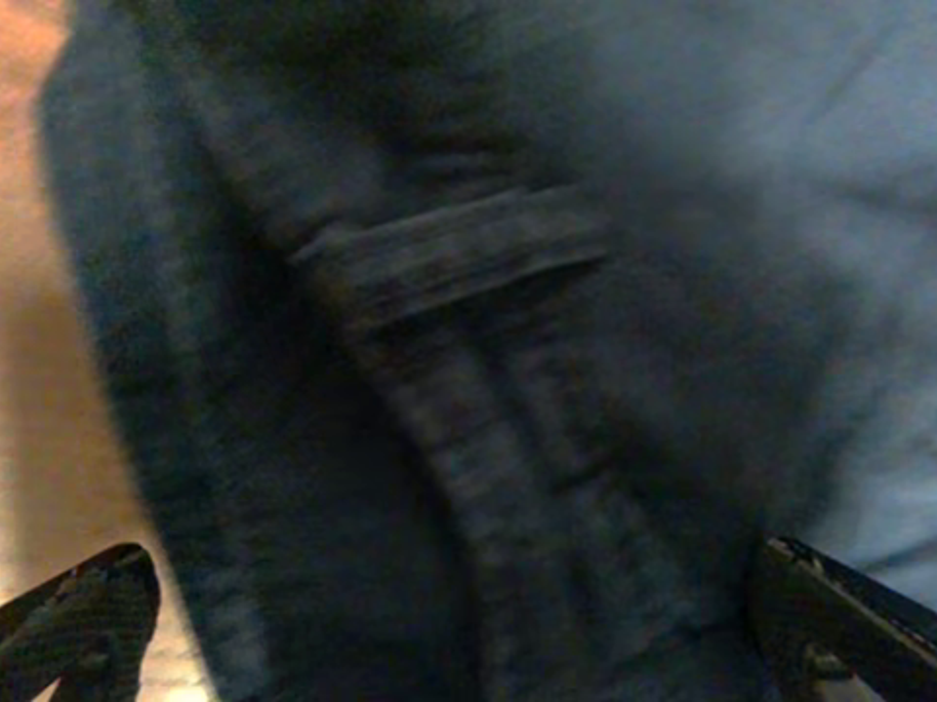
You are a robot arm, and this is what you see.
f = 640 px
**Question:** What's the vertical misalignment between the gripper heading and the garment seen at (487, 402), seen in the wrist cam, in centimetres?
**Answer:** up 1.0cm

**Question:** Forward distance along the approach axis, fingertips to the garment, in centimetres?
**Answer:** 3.4cm

